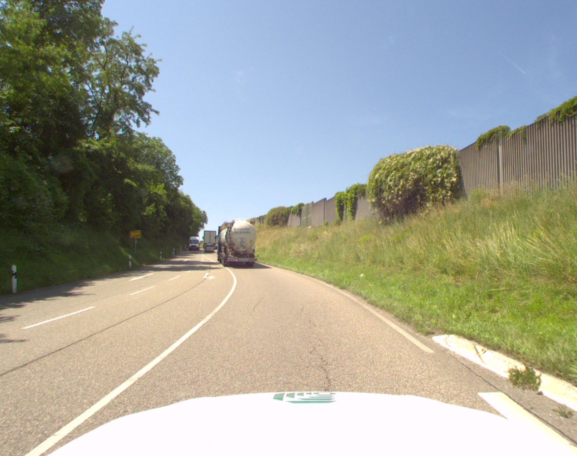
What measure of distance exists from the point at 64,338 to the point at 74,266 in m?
17.4

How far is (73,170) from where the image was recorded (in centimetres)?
2903

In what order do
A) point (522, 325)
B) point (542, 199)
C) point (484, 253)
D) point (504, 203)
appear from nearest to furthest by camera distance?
point (522, 325)
point (484, 253)
point (542, 199)
point (504, 203)

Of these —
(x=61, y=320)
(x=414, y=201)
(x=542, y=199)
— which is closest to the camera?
(x=61, y=320)

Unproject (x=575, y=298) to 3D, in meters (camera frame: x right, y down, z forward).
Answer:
(5.39, 1.32, 7.02)

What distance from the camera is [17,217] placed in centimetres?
2021

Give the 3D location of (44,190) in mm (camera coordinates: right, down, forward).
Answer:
(-13545, -1997, 22086)

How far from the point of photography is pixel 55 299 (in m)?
11.9

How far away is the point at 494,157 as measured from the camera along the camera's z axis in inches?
685

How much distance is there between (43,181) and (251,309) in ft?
72.7

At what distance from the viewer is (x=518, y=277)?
344 inches

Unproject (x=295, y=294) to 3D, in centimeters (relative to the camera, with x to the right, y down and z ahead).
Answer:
(26, 216, 1257)

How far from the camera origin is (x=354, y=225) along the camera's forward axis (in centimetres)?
2913

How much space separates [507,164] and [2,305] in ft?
61.9

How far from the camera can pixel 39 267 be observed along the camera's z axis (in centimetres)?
1809

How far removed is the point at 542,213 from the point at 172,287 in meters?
12.9

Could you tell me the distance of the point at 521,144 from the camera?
51.5ft

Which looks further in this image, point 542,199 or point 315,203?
point 315,203

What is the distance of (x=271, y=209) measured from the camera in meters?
71.0

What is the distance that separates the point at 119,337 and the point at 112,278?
14686 mm

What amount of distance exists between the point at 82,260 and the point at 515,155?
23907mm

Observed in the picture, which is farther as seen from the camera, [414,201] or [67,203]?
[67,203]
